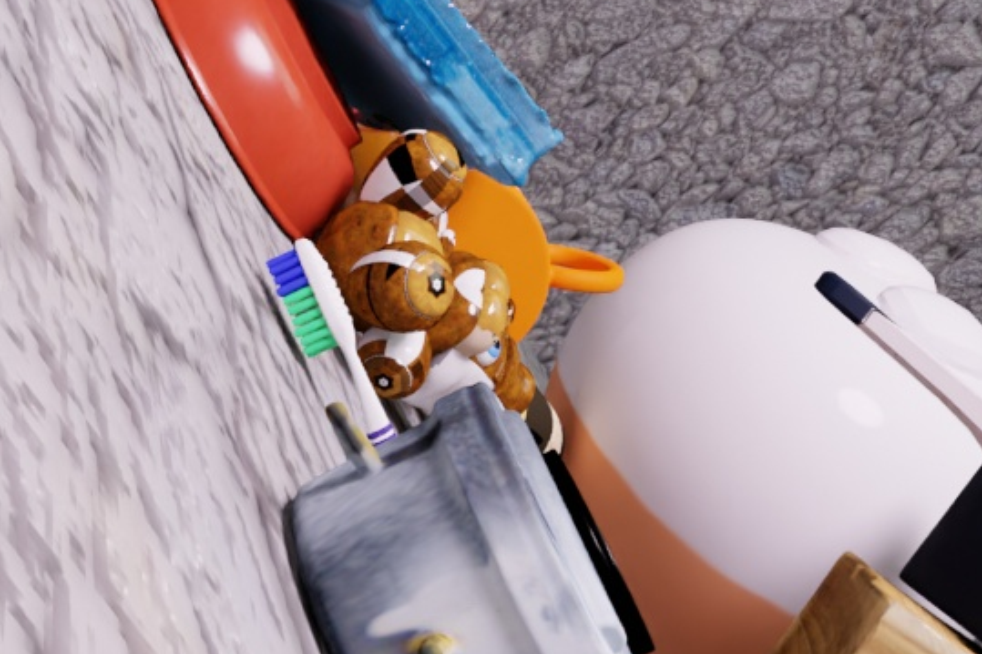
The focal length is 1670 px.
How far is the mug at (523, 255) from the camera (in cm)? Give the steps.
Endpoints: (467, 172), (620, 287)
Real size ≈ 7.7 cm
Size in the image = √((620 - 467)² + (287 - 172)²) = 191 px
Distance from the camera = focal length × real size / size in the image = 1670 × 7.7 / 191 = 67.3 cm
